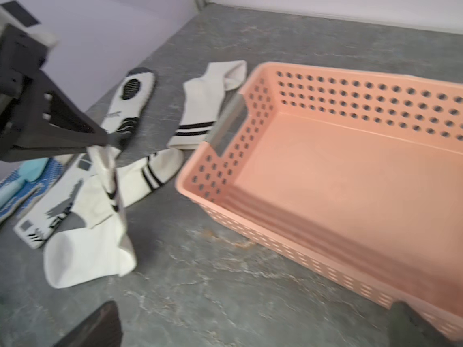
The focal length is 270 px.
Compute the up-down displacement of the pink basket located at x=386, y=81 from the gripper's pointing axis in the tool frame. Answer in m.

Go 0.028 metres up.

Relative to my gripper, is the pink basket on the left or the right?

From what I can see, right.

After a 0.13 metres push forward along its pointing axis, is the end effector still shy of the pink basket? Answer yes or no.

yes

